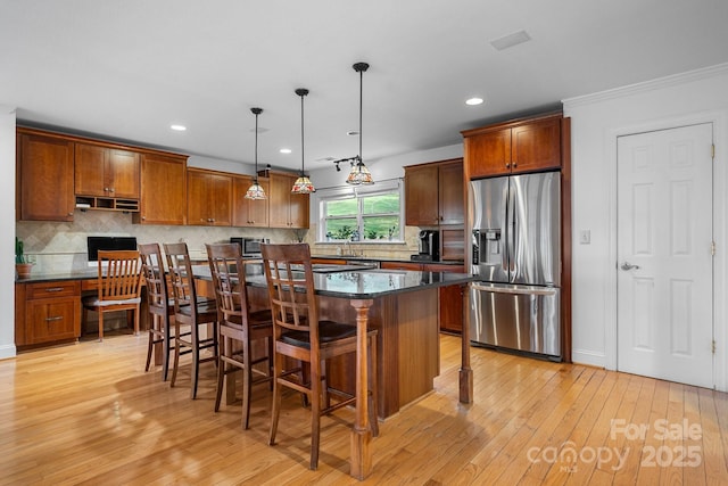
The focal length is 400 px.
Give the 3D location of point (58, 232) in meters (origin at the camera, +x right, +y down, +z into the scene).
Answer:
(-3.79, -0.13, 4.95)

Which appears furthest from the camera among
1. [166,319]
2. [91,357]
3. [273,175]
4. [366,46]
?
[273,175]

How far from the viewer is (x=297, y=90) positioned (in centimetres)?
347

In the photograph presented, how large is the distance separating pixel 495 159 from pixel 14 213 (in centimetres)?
492

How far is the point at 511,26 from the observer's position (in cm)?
247

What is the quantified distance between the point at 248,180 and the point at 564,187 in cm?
481

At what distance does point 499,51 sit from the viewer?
9.18 ft

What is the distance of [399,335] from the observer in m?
2.69

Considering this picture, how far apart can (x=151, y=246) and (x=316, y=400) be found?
1.98 metres

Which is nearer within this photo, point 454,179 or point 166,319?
point 166,319

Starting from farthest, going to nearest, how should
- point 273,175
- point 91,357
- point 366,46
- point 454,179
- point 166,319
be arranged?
point 273,175, point 454,179, point 91,357, point 166,319, point 366,46

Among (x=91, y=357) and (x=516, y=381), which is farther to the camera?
(x=91, y=357)

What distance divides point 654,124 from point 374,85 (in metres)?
2.36

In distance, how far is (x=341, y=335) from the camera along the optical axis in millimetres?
2234

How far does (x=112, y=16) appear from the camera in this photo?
7.65 feet

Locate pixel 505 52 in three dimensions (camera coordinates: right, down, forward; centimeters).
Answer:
(100, -134, 281)

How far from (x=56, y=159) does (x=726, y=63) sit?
6378mm

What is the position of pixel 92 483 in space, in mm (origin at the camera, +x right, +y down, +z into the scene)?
(-1287, 1138, 1891)

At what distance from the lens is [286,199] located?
7.14m

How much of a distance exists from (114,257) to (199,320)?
7.53ft

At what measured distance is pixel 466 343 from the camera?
283 cm

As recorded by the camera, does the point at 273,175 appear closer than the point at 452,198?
No

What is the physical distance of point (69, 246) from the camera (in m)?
5.04
